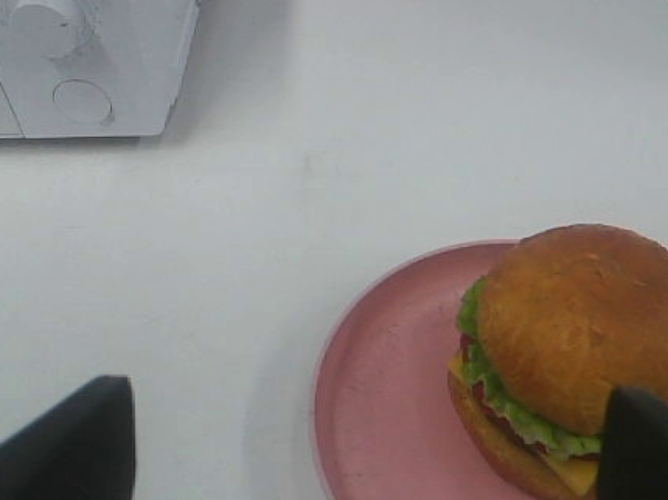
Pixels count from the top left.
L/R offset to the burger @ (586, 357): Right: 8.6 centimetres
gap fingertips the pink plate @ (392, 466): 26.1 centimetres
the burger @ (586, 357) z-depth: 30.8 centimetres
